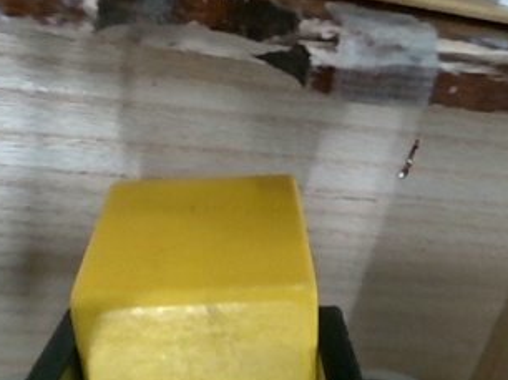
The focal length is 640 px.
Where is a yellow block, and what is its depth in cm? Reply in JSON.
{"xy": [196, 281], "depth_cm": 12.6}
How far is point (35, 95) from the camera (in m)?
0.178
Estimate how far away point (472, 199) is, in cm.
22.2
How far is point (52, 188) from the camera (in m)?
0.192
